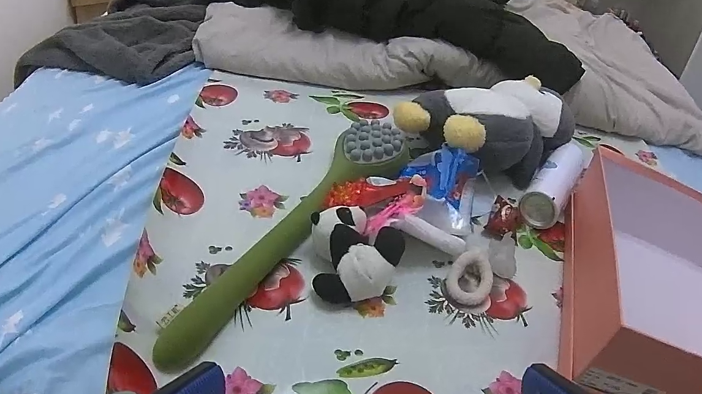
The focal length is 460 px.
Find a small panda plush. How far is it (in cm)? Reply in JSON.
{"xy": [363, 270], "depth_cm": 44.0}
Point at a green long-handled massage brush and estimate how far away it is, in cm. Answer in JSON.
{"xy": [370, 148], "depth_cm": 58.5}
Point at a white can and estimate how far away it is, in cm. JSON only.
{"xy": [544, 201], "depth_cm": 57.9}
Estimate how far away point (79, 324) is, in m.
0.366
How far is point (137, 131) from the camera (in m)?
0.592
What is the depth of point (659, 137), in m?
0.883
